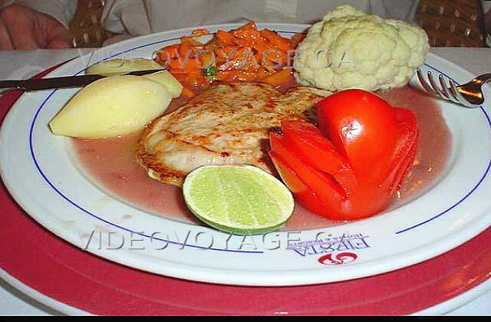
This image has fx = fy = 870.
1. depth check: the lime half seen at (238, 198) beyond the surface at (166, 132)? (yes/no)
no
2. depth check: the boiled potato seen at (112, 107) beyond the surface at (312, 204)? (yes/no)
yes
3. How far away does the cauliflower floret seen at (360, 51) sit from the point where this was shot?
Approximately 464mm.
